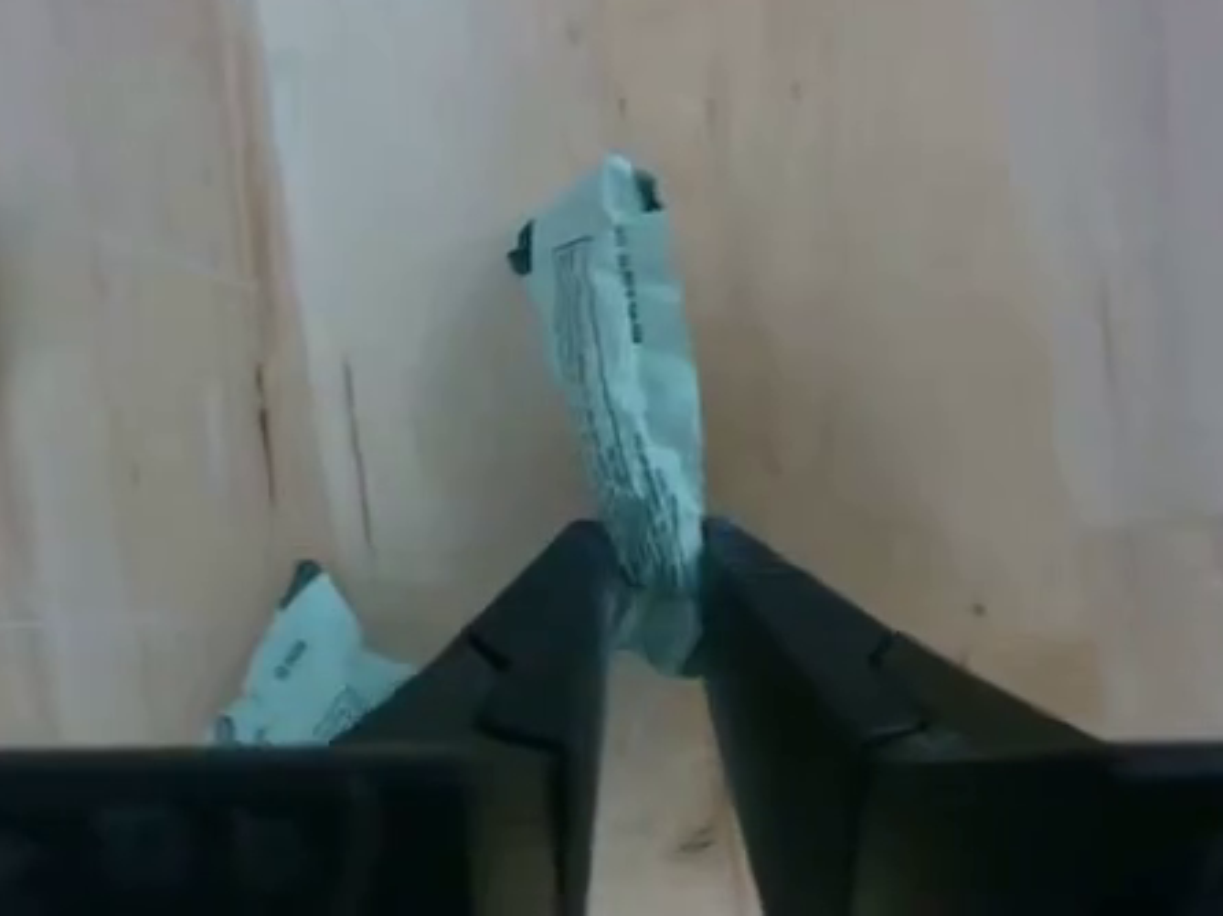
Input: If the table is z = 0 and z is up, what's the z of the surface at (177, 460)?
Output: 0.0 in
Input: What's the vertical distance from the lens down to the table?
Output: 4.4 in
